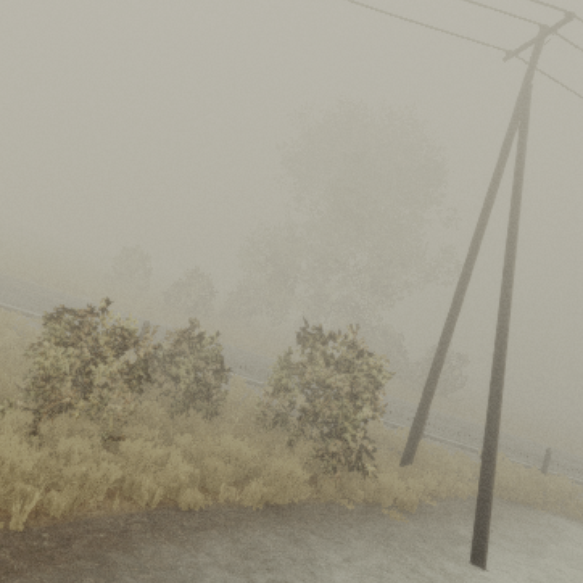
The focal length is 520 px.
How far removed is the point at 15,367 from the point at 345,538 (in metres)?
7.42

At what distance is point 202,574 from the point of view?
6.72 metres

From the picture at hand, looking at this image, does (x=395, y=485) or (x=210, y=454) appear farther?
(x=395, y=485)

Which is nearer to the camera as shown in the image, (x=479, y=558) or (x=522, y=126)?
(x=479, y=558)

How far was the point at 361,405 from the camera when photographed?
1127cm

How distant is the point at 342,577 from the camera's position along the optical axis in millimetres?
7972

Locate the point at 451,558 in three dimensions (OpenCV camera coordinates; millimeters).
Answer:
(2890, 4714, 10152)

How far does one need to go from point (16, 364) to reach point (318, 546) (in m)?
6.54

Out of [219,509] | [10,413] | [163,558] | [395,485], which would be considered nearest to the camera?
[163,558]

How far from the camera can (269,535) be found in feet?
27.4

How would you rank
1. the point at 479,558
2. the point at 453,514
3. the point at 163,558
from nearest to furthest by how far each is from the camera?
1. the point at 163,558
2. the point at 479,558
3. the point at 453,514

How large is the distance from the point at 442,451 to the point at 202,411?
338 inches

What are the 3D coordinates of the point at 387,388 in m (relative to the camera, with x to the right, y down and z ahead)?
(5.33, 5.18, 29.90)

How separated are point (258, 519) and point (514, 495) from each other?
1017cm

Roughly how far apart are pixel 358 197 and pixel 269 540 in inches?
1113

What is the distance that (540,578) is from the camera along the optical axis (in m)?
10.8

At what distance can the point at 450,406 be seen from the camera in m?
31.5

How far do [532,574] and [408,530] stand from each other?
2.56 meters

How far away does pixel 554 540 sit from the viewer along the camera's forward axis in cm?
1363

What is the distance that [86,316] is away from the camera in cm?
839

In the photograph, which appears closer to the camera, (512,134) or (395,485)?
(395,485)

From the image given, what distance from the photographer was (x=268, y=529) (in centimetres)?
851
